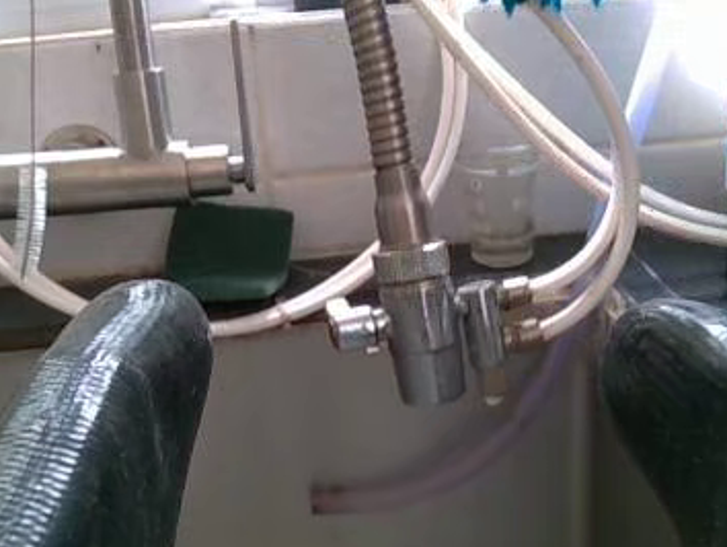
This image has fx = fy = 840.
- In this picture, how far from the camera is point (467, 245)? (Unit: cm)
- 42.4 cm.
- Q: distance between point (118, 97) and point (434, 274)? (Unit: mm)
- 187 mm.
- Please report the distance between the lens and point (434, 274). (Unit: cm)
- 25.9 cm.
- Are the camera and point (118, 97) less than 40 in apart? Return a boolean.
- True
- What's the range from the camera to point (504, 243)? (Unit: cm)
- 40.9 cm.
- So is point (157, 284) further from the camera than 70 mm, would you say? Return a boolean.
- True
